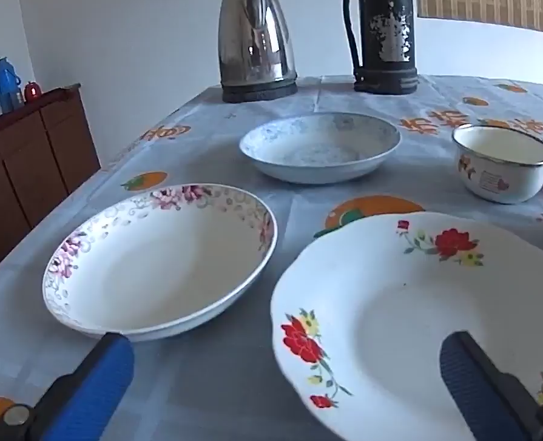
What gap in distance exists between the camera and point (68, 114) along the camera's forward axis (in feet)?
7.031

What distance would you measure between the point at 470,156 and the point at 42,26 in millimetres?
2814

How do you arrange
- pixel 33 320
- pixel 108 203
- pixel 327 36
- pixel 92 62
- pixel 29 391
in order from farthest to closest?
1. pixel 92 62
2. pixel 327 36
3. pixel 108 203
4. pixel 33 320
5. pixel 29 391

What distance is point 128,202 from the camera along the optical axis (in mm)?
315

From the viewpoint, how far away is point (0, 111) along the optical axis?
1.969 m

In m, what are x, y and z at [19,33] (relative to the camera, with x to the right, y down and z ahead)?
(-1.844, -1.372, 1.989)

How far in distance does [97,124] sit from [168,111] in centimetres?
60.0

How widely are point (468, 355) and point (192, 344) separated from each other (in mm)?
163

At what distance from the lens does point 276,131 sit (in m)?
0.450

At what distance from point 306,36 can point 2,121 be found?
179.4cm

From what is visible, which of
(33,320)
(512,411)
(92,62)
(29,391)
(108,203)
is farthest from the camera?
(92,62)

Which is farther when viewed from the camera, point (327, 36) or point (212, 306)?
point (327, 36)

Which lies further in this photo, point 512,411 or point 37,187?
point 37,187

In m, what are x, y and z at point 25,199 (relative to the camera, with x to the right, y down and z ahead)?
(-1.430, -0.127, 1.809)

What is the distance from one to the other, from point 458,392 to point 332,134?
0.398m

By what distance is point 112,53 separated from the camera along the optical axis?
2.045m

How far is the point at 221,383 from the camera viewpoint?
7.21 inches

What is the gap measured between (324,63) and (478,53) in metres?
0.866

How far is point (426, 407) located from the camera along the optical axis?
147 millimetres

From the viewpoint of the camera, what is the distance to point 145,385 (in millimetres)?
185

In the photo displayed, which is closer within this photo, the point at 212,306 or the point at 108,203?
the point at 212,306

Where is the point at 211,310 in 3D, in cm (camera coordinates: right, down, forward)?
(-3.2, 4.7, 19.0)

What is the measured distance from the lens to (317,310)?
197 millimetres
